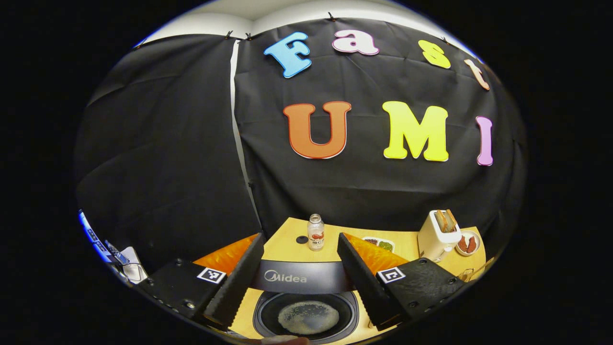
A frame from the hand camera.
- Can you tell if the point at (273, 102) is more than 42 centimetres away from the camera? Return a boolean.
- True
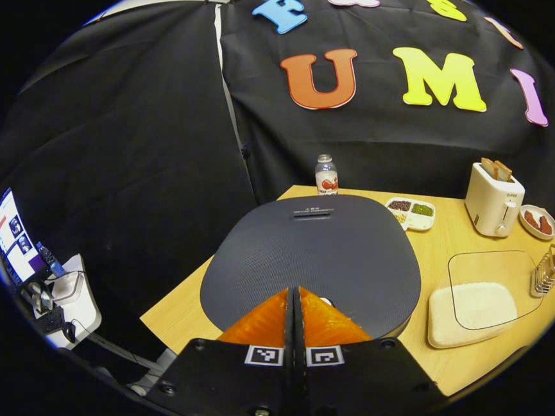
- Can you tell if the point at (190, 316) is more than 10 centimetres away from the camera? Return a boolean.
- True
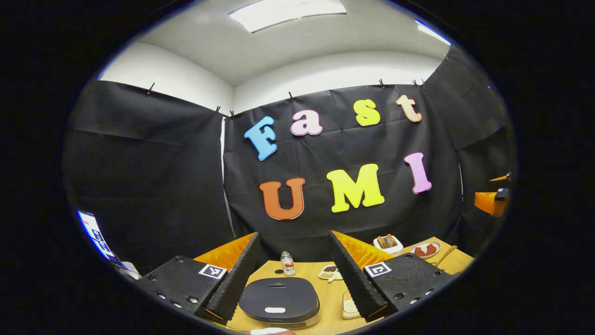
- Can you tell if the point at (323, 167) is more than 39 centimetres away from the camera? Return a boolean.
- True
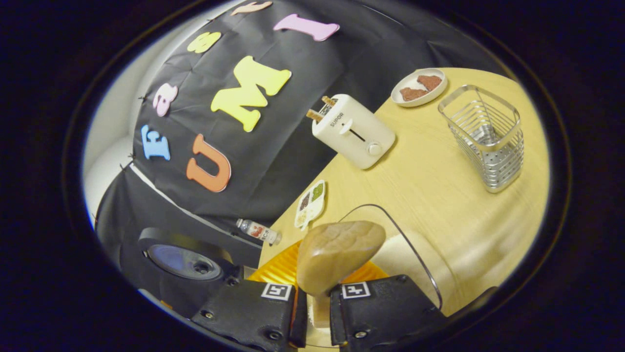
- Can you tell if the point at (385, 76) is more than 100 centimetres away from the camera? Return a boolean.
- False
